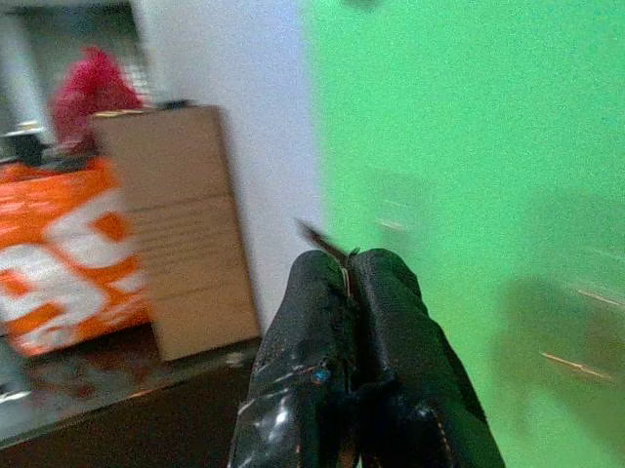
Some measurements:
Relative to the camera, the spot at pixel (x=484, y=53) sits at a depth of 5 in.
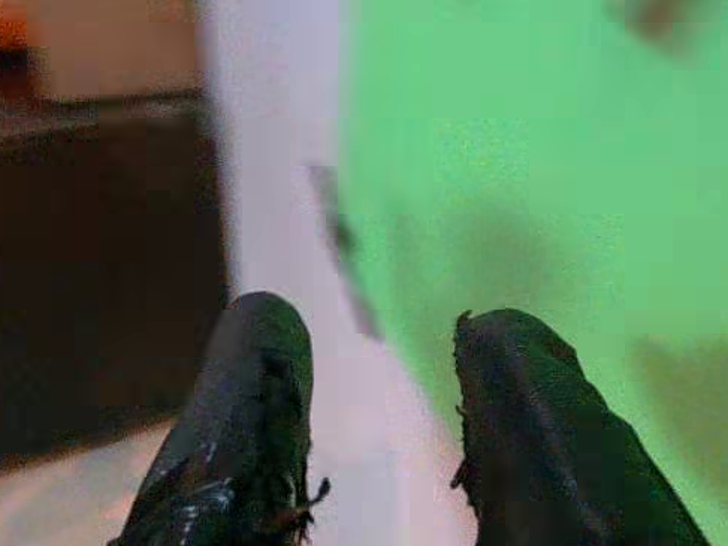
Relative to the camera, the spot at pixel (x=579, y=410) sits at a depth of 3 in.
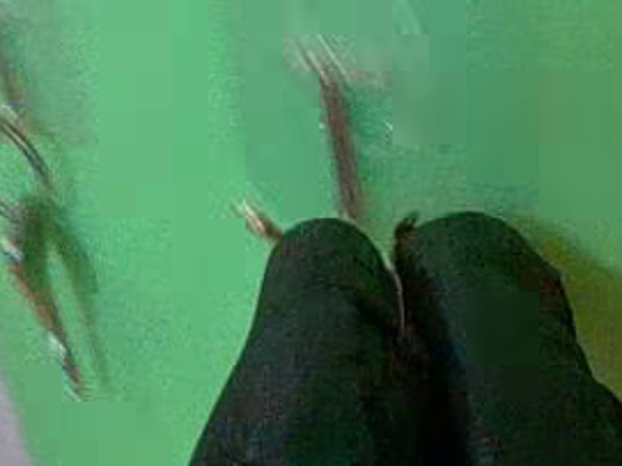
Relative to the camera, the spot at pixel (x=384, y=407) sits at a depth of 3 in.
